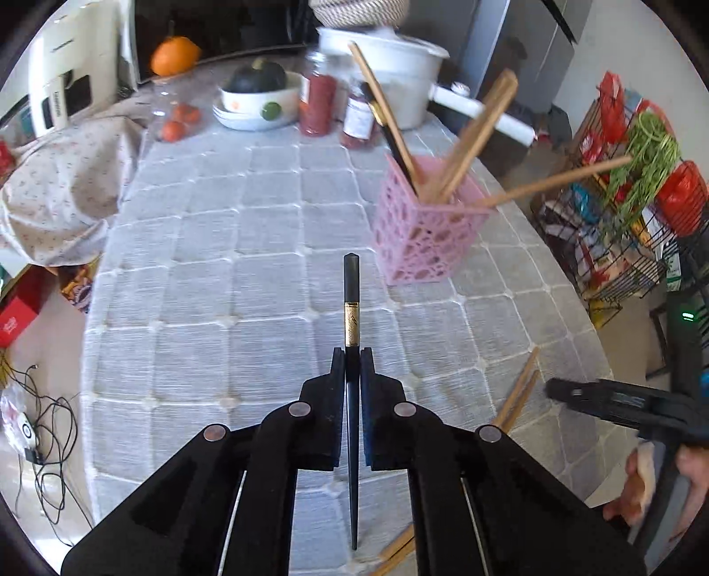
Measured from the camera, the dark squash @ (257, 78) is three hundred thirty millimetres away.
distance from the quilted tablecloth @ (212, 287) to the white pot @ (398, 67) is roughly four hundred six millimetres
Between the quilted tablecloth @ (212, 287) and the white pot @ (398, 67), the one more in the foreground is the quilted tablecloth.
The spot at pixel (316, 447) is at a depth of sixty-four millimetres.
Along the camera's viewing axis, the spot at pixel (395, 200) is two hundred fourteen millimetres out.
